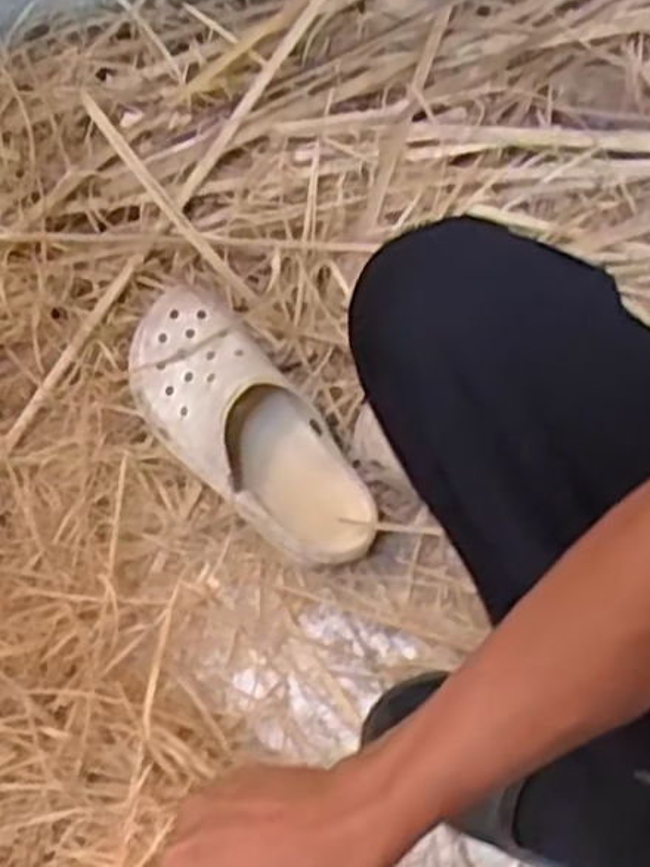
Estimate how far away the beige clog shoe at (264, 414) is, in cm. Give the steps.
Opposite edges: (146, 310), (358, 558)
Physical span parallel to the image plane: about 25.6 cm
Apparent span = sqrt((358 - 146)^2 + (558 - 310)^2) = 326 px
Focal length: about 1030 px
Distance = focal length * physical span / apparent span = 1030 * 25.6 / 326 = 80.9 cm
